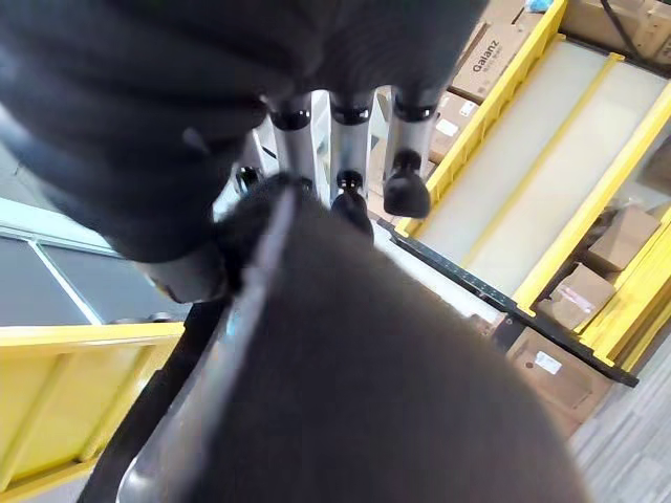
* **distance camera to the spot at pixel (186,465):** 6.3 cm
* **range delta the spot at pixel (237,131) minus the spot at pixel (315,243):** -2.4 cm
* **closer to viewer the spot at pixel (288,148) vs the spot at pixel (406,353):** the spot at pixel (406,353)
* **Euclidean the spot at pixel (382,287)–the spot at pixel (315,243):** 2.1 cm
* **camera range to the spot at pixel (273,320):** 7.2 cm
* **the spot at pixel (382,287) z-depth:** 8.1 cm
